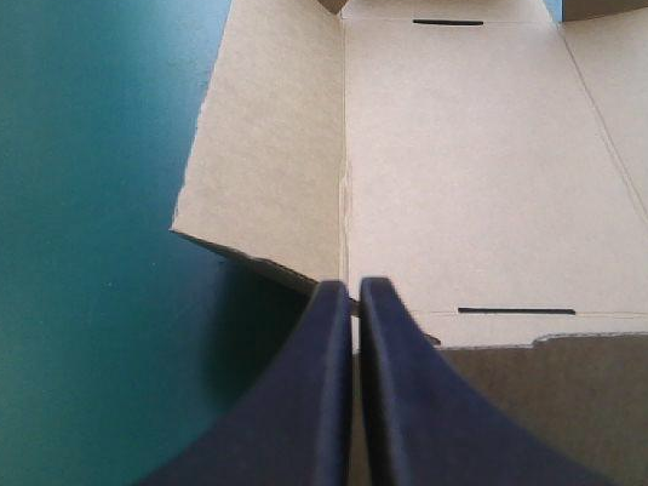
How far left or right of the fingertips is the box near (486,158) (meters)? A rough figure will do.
Right by 0.09m.
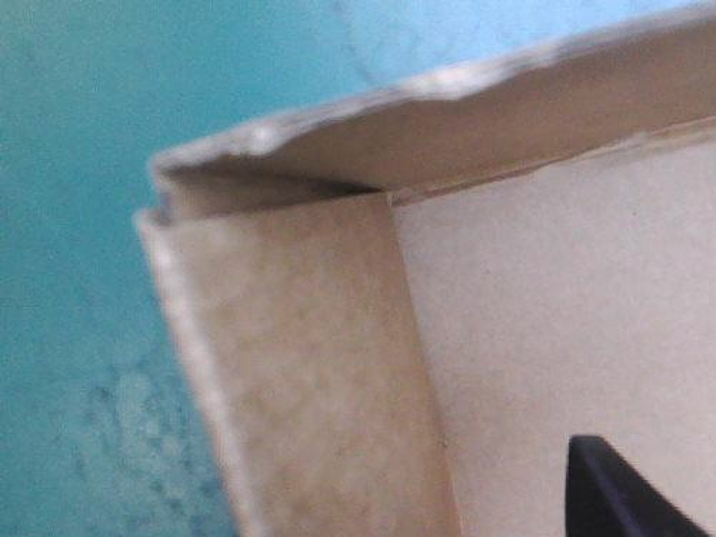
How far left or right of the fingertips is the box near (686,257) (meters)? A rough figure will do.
Right by 0.06m.
